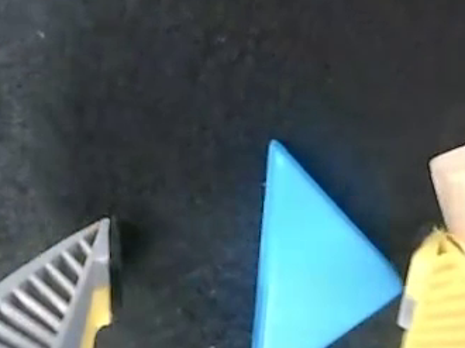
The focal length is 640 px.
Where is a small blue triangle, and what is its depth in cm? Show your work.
Location: (326, 278)
Endpoints: (259, 266), (397, 278)
Span in the image = √((397 − 259)² + (278 − 266)²) = 139 px
True span ≈ 2.4 cm
Depth = focal length × true span ÷ span in the image = 640 × 2.4 ÷ 139 = 11.1 cm
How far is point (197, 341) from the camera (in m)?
0.12
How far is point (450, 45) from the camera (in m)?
0.10
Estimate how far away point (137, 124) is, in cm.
11.1
